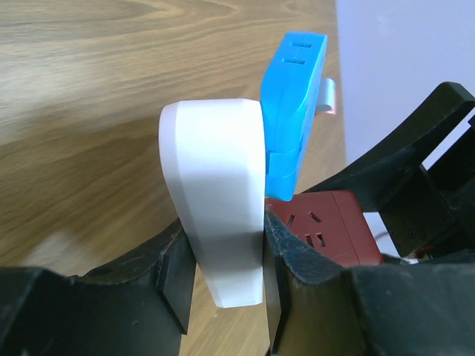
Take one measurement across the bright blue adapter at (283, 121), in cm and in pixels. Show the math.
Physical size ≈ 6.8 cm
Opposite edges: (270, 196), (300, 33)
Size in pixels = √((300 - 270)² + (196 - 33)²) = 166 px
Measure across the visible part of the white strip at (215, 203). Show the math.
Physical size ≈ 2.9 cm
Opposite edges: (175, 205), (263, 201)
Size in pixels = √((263 - 175)² + (205 - 201)²) = 88 px
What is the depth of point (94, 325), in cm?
5.0
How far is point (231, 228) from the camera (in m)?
0.108
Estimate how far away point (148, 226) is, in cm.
20.0
